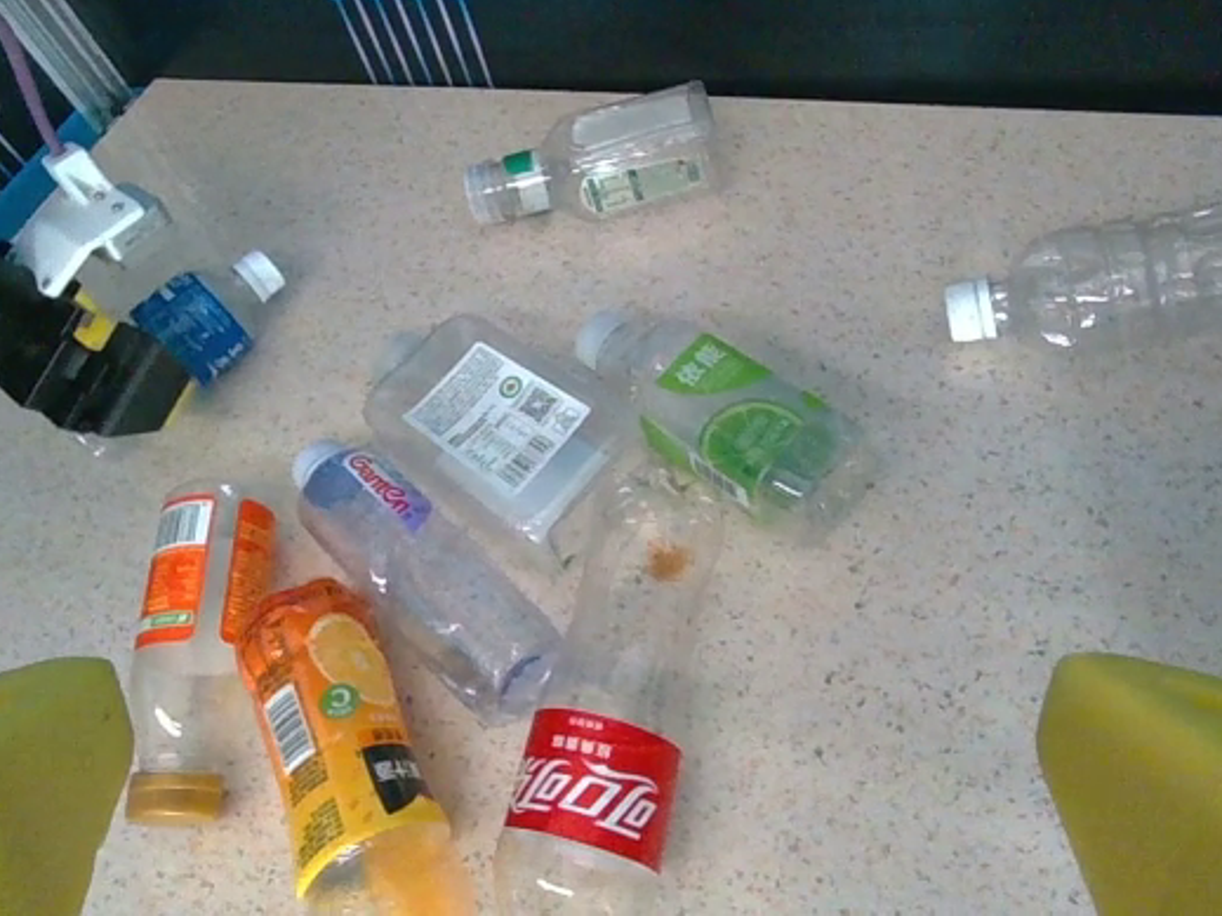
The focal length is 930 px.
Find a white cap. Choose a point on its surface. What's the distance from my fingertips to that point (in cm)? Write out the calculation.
Where the fingertips would meet: pixel (579, 702), depth ≈ 9.3 cm
White cap: pixel (968, 302), depth ≈ 45.7 cm
Forward = object depth − fingertip depth = 45.7 − 9.3 = 36.4 cm
Right of the fingertips ≈ 19.9 cm
Down from the fingertips ≈ -6.3 cm
Total distance = √(forward² + right² + down²) = √(36.4² + 19.9² + (-6.3)²) = 42.0 cm
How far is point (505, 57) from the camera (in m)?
0.70
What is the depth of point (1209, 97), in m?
0.54
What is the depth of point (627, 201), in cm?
58.1
